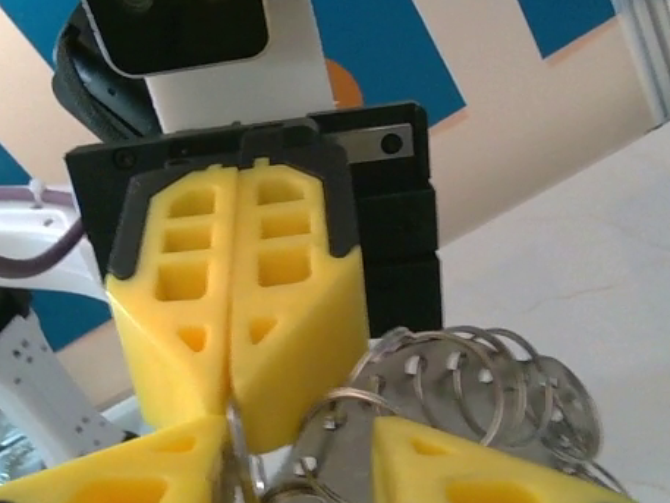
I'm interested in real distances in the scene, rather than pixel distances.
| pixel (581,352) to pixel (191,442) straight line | 52.8 cm |
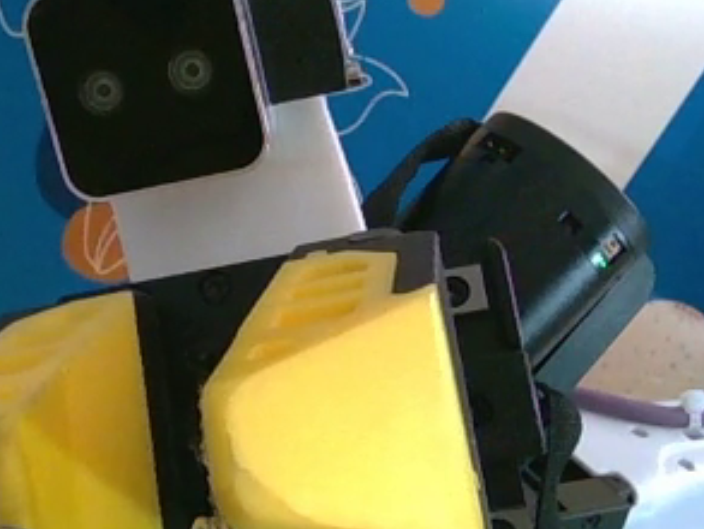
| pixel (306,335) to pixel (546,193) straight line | 15.2 cm |
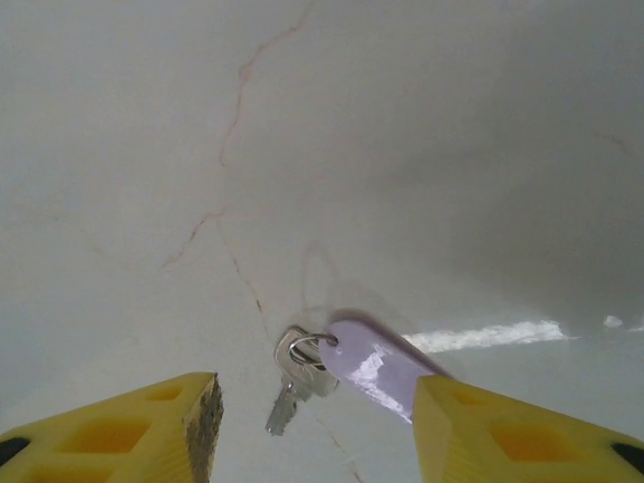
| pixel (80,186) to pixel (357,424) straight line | 14.1 cm |
